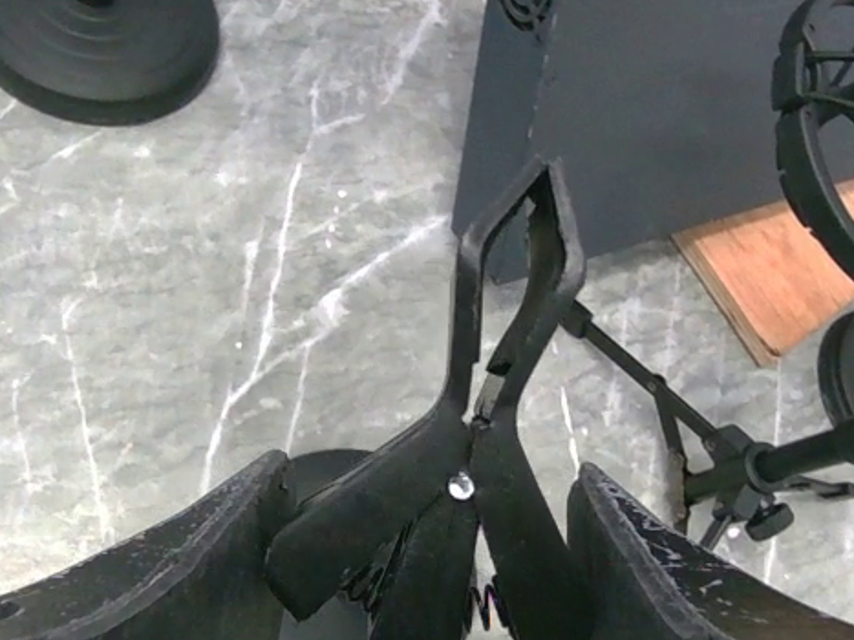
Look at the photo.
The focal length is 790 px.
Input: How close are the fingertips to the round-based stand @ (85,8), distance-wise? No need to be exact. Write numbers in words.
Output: Twelve inches
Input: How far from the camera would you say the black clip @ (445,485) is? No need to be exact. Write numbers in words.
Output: Five inches
